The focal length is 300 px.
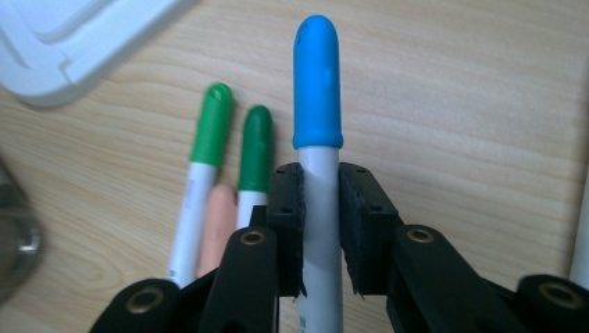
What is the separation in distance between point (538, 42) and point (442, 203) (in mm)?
102

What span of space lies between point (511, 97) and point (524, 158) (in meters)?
0.033

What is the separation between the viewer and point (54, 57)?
0.197 metres

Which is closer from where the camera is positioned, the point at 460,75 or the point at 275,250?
the point at 275,250

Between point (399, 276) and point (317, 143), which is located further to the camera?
point (317, 143)

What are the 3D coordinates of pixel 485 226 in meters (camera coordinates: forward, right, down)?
(0.144, 0.092, 0.029)

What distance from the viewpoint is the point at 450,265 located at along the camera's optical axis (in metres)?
0.060

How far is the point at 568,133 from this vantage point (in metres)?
0.147

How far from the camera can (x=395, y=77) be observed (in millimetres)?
167

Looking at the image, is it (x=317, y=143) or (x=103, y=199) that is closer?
(x=317, y=143)

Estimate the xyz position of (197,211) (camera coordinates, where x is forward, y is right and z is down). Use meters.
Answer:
(0.154, -0.049, 0.023)

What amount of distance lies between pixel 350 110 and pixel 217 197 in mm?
85

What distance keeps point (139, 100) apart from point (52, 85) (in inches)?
2.25

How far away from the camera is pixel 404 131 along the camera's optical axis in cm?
16.0

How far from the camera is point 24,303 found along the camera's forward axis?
0.172m

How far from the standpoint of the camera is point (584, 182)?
142mm

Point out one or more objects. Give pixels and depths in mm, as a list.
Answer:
- blue-capped marker [317, 125]: 98 mm
- peach-capped marker [216, 222]: 150 mm

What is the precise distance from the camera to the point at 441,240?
68 mm
